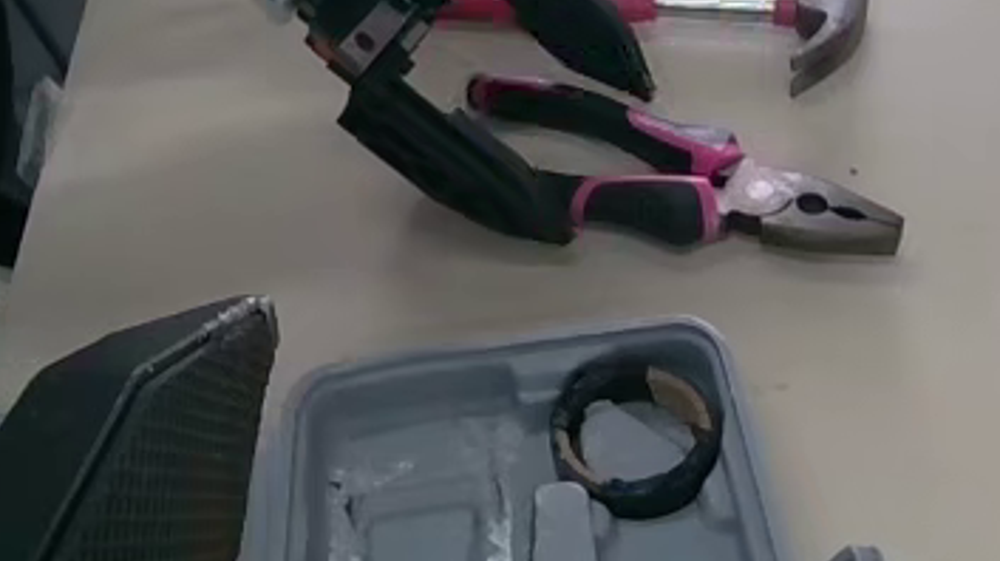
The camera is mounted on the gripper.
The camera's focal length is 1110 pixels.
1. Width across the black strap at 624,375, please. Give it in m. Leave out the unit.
0.044
